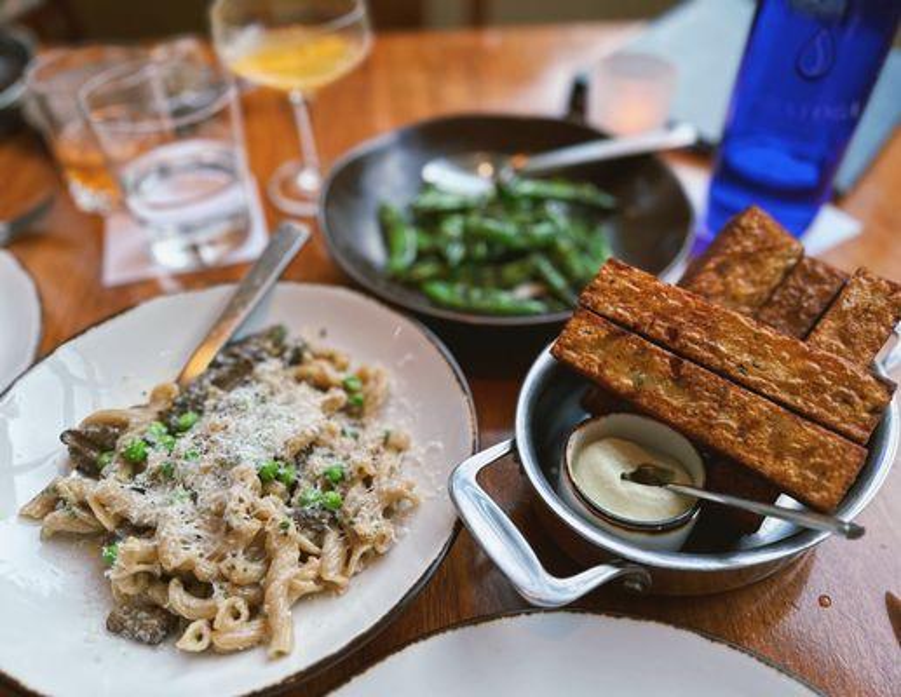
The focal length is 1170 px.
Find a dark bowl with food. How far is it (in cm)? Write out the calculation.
Pixel: (399, 192)
Endpoints: (319, 220), (689, 223)
Apparent size = √((689 - 319)² + (223 - 220)²) = 370 px
True size ≈ 22.3 cm
Depth = focal length × true size / apparent size = 1170 × 22.3 / 370 = 70.5 cm
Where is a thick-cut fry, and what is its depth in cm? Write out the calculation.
Pixel: (713, 412)
Endpoints: (563, 331), (853, 481)
Apparent size = √((853 - 563)² + (481 - 331)²) = 326 px
True size ≈ 13.3 cm
Depth = focal length × true size / apparent size = 1170 × 13.3 / 326 = 47.7 cm
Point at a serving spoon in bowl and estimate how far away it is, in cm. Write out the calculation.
Pixel: (509, 166)
Endpoints: (422, 176), (694, 135)
Apparent size = √((694 - 422)² + (176 - 135)²) = 275 px
True size ≈ 17.6 cm
Depth = focal length × true size / apparent size = 1170 × 17.6 / 275 = 74.9 cm
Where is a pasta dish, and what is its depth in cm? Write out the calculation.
Pixel: (234, 493)
Endpoints: (42, 535), (398, 431)
Apparent size = √((398 - 42)² + (535 - 431)²) = 371 px
True size ≈ 16.1 cm
Depth = focal length × true size / apparent size = 1170 × 16.1 / 371 = 50.8 cm
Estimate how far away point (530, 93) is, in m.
0.86
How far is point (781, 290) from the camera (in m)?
0.54
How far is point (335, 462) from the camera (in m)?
0.52
